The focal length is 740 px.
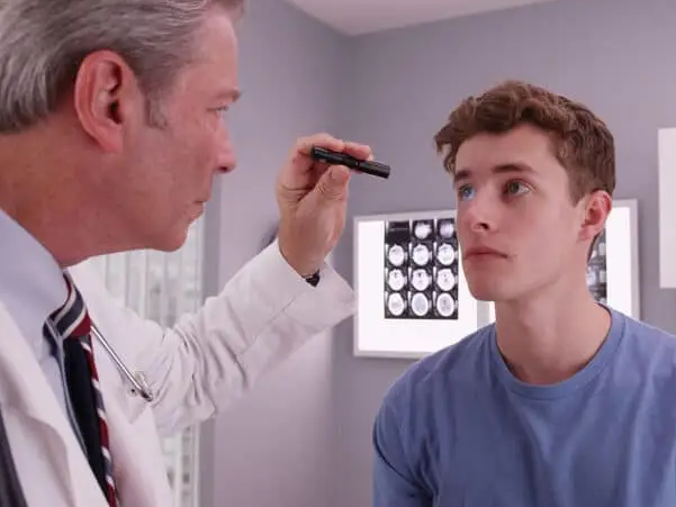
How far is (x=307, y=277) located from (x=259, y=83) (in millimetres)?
1887

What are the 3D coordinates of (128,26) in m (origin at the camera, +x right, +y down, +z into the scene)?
(-0.21, -0.23, 0.77)

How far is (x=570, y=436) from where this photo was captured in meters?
1.24

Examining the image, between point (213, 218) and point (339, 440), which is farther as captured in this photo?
point (339, 440)

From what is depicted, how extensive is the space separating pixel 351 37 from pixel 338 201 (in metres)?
2.53

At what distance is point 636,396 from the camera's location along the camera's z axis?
4.06 feet

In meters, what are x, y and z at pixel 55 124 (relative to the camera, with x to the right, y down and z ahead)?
(-0.28, -0.13, 0.78)

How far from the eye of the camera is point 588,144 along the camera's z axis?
54.6 inches

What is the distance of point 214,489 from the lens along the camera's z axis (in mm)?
2846

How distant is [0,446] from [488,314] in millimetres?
2702

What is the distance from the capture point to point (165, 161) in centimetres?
84

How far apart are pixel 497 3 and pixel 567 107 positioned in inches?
78.8

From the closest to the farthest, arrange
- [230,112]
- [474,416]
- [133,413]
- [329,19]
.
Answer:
[133,413]
[474,416]
[230,112]
[329,19]

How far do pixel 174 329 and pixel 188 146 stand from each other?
67 centimetres

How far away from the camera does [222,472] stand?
9.46 feet

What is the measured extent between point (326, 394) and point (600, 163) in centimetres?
233

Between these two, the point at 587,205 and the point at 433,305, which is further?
the point at 433,305

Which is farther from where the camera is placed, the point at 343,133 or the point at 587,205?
the point at 343,133

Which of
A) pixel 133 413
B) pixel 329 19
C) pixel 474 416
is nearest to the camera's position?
pixel 133 413

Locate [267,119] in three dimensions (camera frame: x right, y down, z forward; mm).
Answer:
(-293, -563, 3171)

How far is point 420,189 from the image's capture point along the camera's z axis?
3406 mm

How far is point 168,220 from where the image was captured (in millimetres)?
879

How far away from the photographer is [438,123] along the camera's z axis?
339 centimetres
